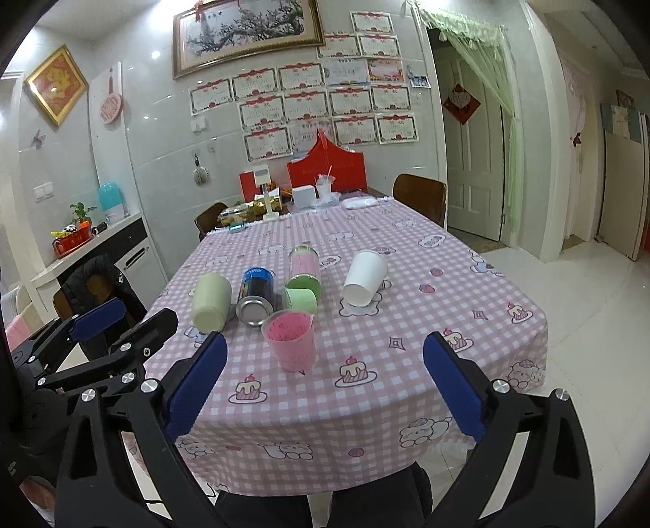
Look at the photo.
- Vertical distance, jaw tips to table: 17.8 cm.
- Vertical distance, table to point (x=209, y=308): 5.8 cm.
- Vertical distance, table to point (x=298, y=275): 6.4 cm.
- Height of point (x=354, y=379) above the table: 0.0 cm.
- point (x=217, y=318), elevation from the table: 3.7 cm.
